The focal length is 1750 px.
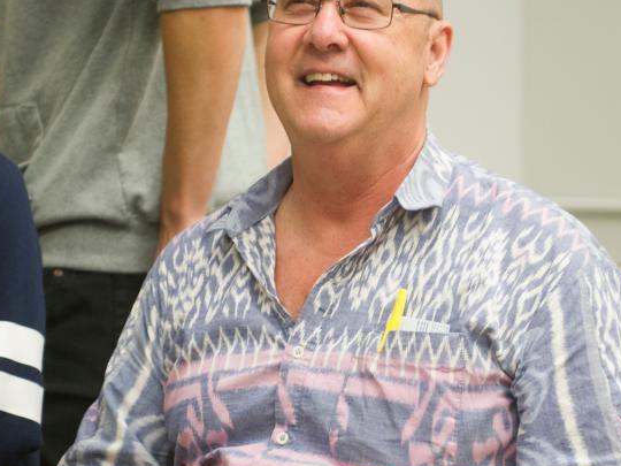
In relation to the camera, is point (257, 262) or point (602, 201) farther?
point (602, 201)

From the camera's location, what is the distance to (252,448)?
144cm

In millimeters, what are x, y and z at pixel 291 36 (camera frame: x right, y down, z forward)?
(-16, -165, 1484)

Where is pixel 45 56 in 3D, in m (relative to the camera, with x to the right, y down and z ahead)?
(-0.30, -0.20, 2.01)

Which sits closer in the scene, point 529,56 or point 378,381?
point 378,381

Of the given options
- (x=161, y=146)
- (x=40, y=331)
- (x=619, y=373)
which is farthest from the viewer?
(x=161, y=146)

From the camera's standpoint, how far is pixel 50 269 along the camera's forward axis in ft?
6.43

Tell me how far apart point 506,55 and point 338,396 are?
3777mm

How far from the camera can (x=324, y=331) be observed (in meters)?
1.44

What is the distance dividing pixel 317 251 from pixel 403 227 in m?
0.09

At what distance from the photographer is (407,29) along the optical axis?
1482 millimetres

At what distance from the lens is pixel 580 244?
1.40 meters

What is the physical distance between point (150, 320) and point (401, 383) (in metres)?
0.28

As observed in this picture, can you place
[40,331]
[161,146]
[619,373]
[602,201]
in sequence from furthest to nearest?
[602,201] > [161,146] > [40,331] > [619,373]

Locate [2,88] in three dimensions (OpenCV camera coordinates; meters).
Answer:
(-0.36, -0.17, 2.06)

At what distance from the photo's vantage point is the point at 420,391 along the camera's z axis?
1.38 m

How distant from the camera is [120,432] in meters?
1.55

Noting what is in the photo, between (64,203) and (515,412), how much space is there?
73 centimetres

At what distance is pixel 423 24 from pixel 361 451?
1.22 feet

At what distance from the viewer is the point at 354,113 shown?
1.46 meters

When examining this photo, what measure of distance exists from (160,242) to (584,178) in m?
3.24

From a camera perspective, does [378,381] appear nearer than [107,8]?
Yes

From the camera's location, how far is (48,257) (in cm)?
197
